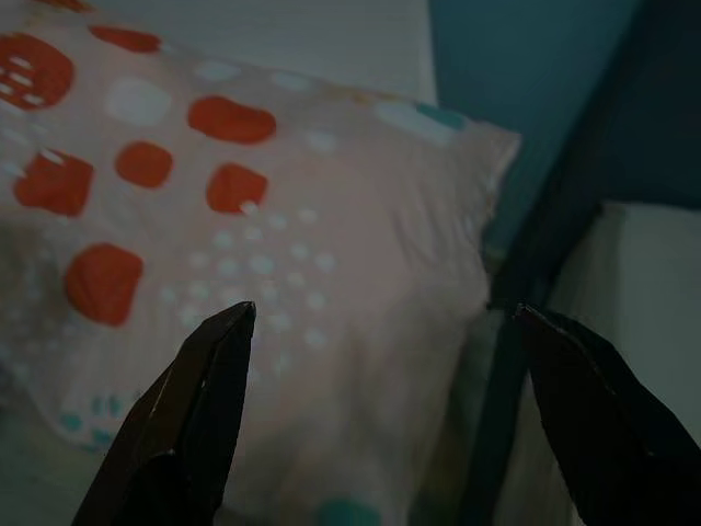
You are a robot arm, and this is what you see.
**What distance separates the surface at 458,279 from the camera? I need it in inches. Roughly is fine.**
13 inches

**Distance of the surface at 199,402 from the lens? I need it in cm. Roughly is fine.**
7 centimetres

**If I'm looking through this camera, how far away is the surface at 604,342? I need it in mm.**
89 millimetres

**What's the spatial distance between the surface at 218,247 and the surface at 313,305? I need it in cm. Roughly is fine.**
8 centimetres

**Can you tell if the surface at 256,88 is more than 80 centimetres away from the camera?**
no

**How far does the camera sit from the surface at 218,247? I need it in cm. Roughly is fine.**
31 centimetres

